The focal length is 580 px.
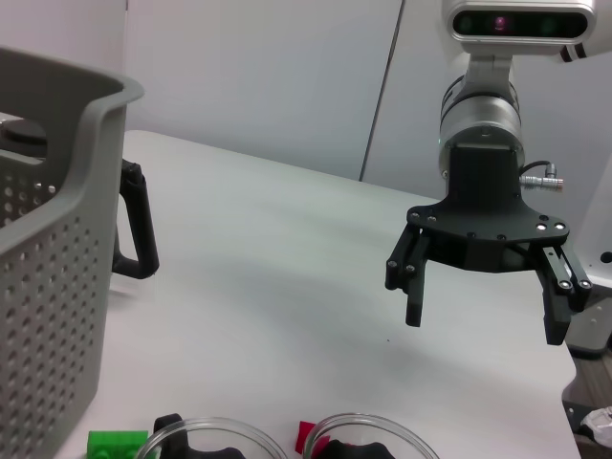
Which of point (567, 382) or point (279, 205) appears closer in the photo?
point (567, 382)

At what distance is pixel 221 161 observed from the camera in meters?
0.842

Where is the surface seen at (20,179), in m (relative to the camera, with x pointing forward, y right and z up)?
(0.354, -0.168, 0.033)

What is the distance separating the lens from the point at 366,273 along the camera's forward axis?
59.1cm

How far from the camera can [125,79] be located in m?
0.306

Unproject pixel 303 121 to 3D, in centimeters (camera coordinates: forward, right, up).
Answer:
(90.9, 0.6, 17.5)

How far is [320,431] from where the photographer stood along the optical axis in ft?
1.166

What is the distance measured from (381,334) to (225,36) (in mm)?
561

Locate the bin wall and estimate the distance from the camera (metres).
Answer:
[47, 287], 0.253 metres

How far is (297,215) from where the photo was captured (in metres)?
0.702

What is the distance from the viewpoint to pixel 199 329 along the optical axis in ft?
1.484

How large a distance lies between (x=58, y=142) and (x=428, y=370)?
311 mm

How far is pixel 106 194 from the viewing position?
290mm

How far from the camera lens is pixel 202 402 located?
0.379 meters

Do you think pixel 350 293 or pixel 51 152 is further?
pixel 350 293

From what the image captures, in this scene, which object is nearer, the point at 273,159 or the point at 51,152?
the point at 51,152

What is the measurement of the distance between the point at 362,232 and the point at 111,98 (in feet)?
1.494

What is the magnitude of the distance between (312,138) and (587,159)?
42.1 cm
